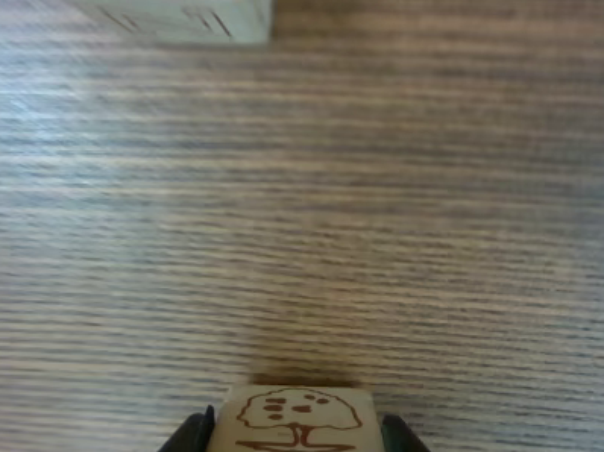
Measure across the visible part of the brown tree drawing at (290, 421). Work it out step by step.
Real size ≈ 2.2 cm
Edges: (243, 421), (360, 421)
Apparent size = 360 − 243 = 117 px
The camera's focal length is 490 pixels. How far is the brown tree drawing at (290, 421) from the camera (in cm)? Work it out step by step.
Depth = focal length × real size ÷ apparent size = 490 × 2.2 ÷ 117 = 9.2 cm
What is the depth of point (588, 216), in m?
0.100
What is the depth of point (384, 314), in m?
0.107
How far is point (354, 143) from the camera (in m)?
0.100
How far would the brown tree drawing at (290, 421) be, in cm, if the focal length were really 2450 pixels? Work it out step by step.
Depth = focal length × real size ÷ apparent size = 2450 × 2.2 ÷ 117 = 46.1 cm
